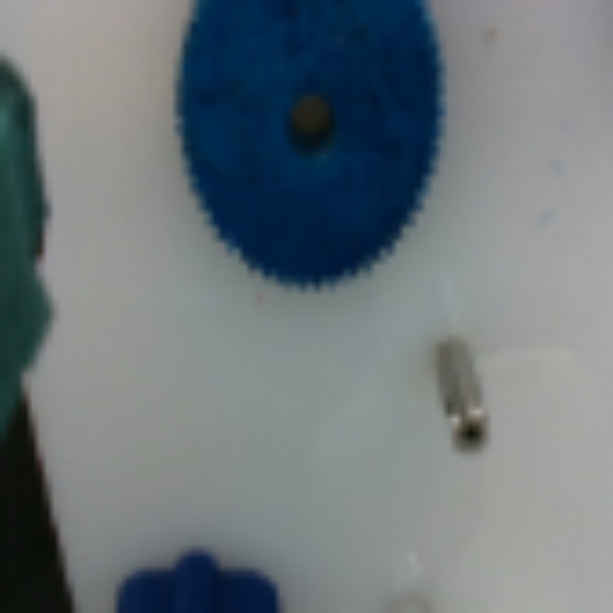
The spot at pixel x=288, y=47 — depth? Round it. 11in
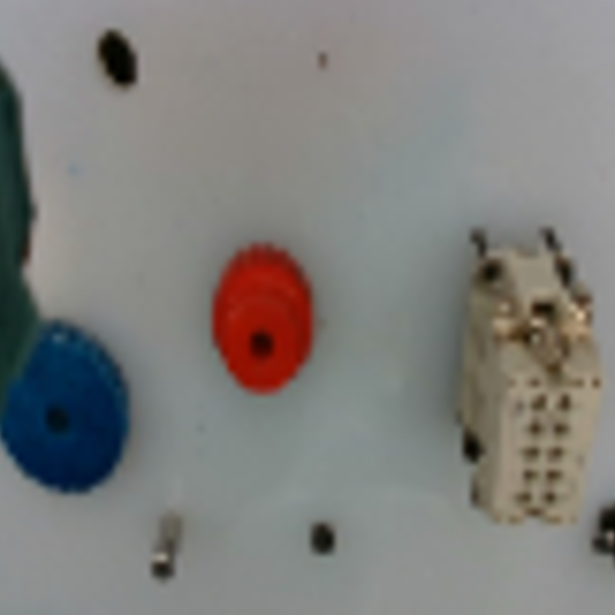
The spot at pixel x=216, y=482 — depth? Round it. 15in
